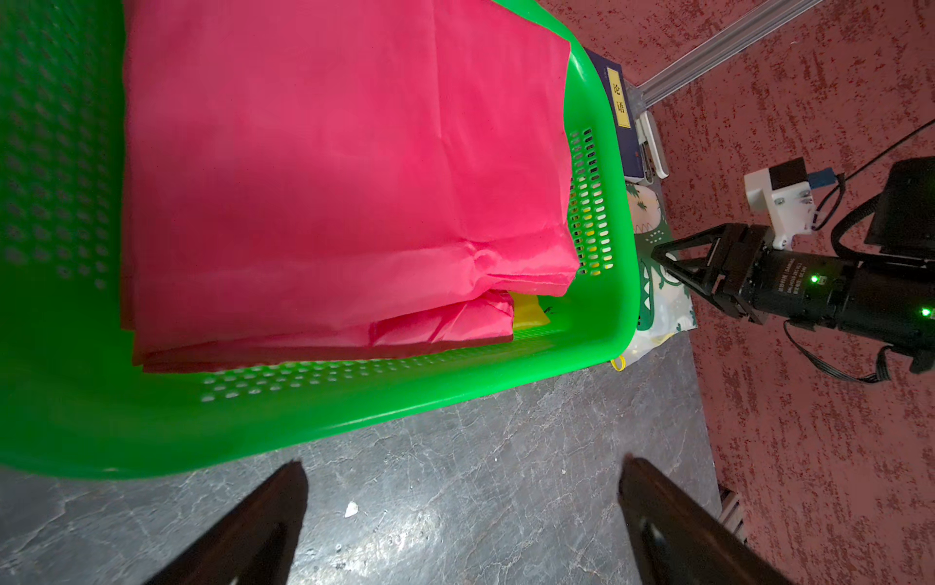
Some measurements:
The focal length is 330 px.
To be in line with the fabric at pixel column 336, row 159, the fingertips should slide 6.2 cm to the left.
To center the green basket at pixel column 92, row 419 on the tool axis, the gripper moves 10.6 cm to the left and 1.5 cm up.
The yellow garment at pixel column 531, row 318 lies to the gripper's right.
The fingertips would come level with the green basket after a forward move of 0.5 cm.
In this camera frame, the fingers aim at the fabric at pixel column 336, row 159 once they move up.
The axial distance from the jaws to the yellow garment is 19.1 cm.
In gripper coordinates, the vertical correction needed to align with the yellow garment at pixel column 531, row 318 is 6.6 cm down.
